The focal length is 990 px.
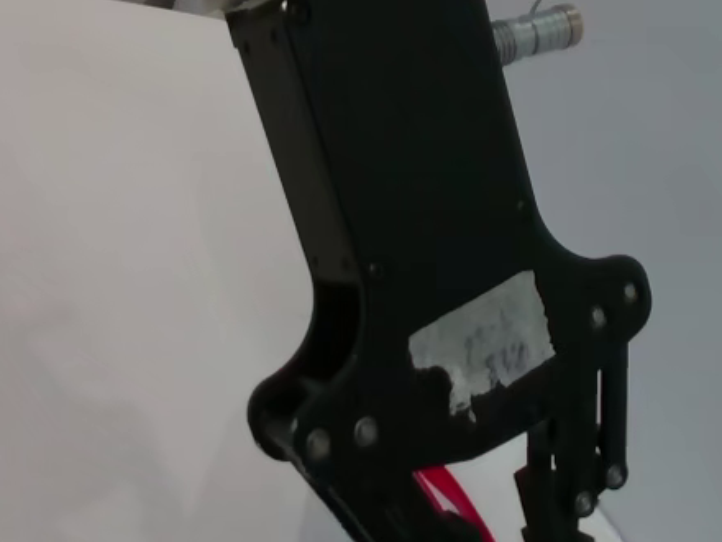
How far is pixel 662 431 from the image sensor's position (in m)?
0.52

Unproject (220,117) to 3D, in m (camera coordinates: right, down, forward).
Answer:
(-0.093, -0.102, 0.670)

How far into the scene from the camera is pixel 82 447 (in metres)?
0.42

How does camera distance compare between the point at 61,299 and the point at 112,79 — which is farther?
the point at 112,79

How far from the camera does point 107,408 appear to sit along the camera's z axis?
0.44m

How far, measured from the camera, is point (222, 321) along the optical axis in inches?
20.34

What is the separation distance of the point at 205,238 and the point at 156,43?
207 millimetres

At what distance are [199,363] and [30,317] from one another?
80 millimetres

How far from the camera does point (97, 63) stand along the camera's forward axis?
0.65 m

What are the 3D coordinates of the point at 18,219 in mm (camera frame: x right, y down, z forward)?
(-171, -26, 510)

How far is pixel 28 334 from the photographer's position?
0.46m

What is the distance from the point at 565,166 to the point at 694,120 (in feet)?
0.29

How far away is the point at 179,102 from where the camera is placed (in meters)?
0.66

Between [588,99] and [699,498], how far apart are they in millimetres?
227

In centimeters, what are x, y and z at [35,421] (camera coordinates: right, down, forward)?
(-13.6, 6.3, 42.0)

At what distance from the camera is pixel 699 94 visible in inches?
19.81

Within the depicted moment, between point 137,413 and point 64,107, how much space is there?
235 mm

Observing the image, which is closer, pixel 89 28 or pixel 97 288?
pixel 97 288

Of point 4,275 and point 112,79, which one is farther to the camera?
point 112,79

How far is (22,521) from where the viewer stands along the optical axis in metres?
0.38

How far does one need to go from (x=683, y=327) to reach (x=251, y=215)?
25.6 centimetres
